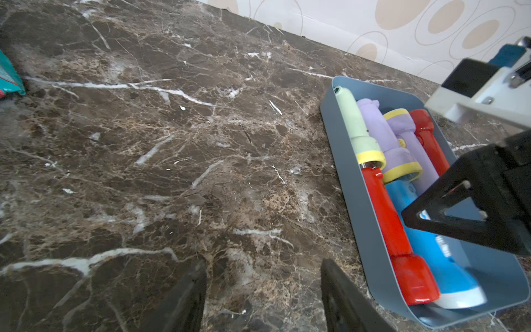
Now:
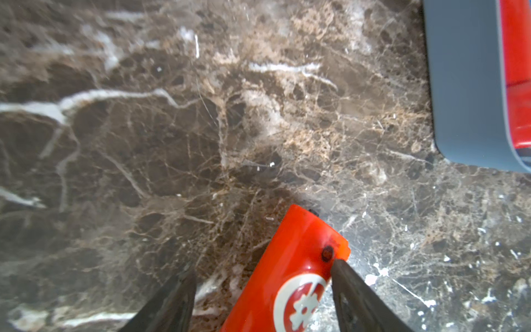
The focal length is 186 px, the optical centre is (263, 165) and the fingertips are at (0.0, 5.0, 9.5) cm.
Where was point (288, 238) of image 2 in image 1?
out of view
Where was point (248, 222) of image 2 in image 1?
out of view
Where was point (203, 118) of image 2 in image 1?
[196, 268]
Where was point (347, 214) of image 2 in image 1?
out of view
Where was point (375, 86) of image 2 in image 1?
[319, 244]
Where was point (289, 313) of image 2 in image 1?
out of view
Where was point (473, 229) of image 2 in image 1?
out of view
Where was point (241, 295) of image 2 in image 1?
out of view
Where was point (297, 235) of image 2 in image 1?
out of view
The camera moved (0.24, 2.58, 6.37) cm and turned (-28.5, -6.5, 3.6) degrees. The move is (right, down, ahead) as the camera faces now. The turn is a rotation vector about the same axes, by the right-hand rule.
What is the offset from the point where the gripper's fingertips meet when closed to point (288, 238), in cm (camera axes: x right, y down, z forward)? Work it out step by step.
Same point in image 1: out of view, so can't triangulate
Depth: about 9.3 cm
Right of the camera: about 1.3 cm
Down from the camera: about 3.4 cm
Offset = (right, down, depth) - fingertips = (1.3, 3.4, 9.3) - (0.0, 5.0, 9.5) = (1.3, -1.6, -0.2) cm
Would the fingertips close on that exact spot? maybe
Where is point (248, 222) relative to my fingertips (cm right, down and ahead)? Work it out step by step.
Same point in image 1: out of view, so can't triangulate
Depth: about 11.7 cm
Right of the camera: about -0.9 cm
Down from the camera: about 3.3 cm
Offset = (right, down, depth) - fingertips = (-0.9, 3.3, 11.7) - (0.0, 5.0, 9.5) = (-0.9, -1.7, 2.2) cm
Would the fingertips close on that exact spot? no
